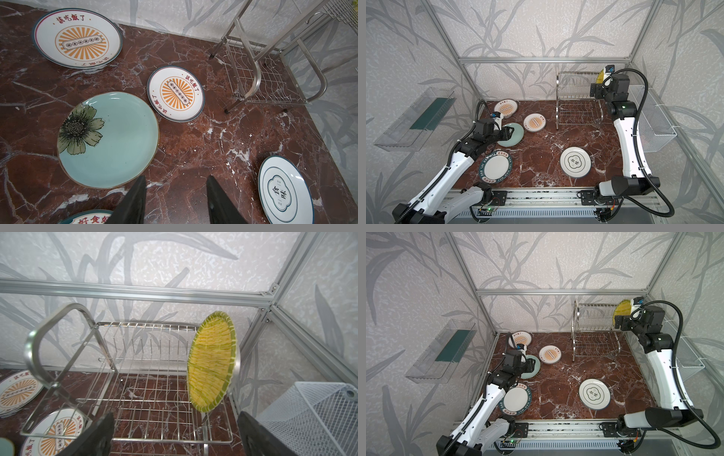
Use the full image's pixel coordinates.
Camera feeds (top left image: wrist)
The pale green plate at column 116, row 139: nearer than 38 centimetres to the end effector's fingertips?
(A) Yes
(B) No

A

